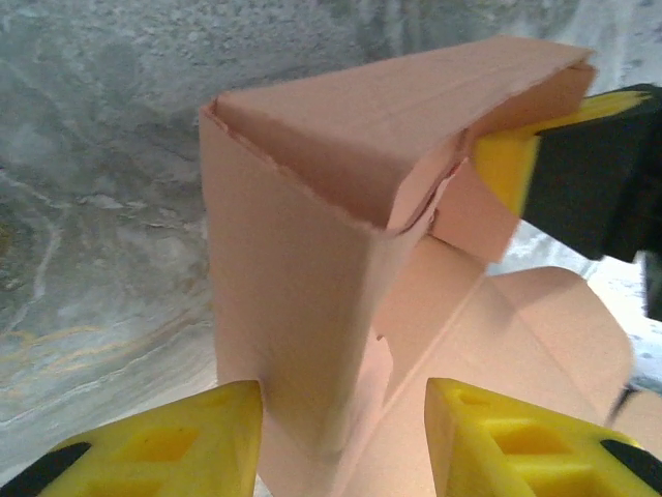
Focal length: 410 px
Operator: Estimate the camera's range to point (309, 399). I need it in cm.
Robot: 8.1 centimetres
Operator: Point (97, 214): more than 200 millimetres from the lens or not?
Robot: No
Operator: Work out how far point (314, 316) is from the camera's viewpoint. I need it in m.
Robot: 0.068 metres
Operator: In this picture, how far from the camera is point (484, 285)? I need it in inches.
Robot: 8.2 inches
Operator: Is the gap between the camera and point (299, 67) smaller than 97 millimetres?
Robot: No
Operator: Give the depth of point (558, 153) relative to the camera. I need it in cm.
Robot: 15.1 centimetres
